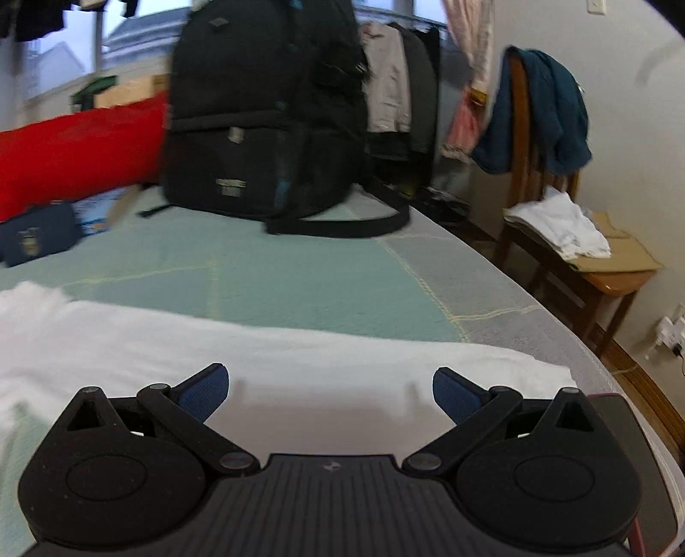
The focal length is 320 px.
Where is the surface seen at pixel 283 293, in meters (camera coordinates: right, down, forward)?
(-0.043, -0.001, 0.277)

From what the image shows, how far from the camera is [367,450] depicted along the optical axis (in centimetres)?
15.7

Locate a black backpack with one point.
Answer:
(266, 116)

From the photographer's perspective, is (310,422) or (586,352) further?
(586,352)

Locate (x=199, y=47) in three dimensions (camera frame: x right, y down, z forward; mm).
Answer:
(-201, -375, 345)

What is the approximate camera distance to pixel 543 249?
651 mm

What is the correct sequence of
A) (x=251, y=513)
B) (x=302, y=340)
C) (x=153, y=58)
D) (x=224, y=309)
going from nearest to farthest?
1. (x=251, y=513)
2. (x=302, y=340)
3. (x=224, y=309)
4. (x=153, y=58)

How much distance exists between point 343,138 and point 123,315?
34.5 centimetres

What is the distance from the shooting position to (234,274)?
29.9cm

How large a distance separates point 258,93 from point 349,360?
14.09 inches

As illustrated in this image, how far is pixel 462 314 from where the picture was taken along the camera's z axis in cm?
26.2

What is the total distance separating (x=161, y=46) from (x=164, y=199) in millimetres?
2196

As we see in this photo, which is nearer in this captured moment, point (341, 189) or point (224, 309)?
point (224, 309)

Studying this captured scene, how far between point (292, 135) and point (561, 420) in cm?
40.6

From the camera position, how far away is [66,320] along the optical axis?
0.218 meters

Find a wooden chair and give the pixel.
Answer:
(618, 282)

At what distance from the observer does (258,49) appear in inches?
12.68

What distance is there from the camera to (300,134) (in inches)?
14.79

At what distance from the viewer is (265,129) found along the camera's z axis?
37.1 cm
